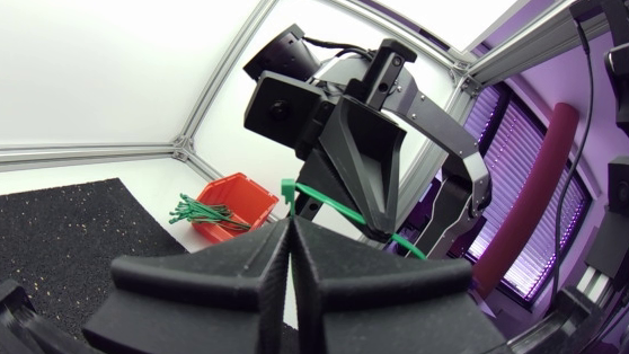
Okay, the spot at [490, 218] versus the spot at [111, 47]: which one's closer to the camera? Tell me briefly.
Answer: The closer one is the spot at [111, 47].
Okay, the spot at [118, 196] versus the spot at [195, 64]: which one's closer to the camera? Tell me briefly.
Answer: The closer one is the spot at [118, 196].
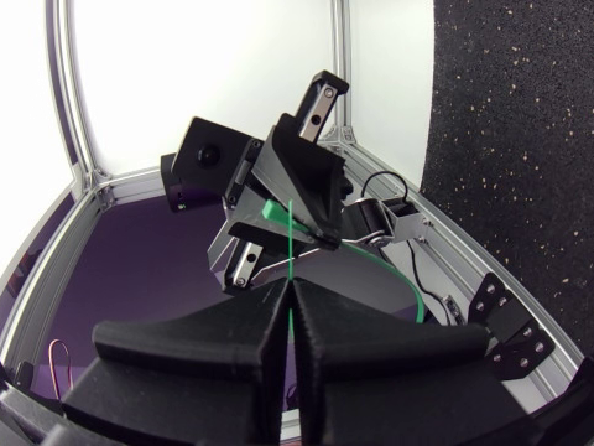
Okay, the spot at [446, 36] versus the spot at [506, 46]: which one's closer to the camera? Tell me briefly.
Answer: The closer one is the spot at [506, 46].
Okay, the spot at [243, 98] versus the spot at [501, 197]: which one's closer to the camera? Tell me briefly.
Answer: The closer one is the spot at [501, 197].
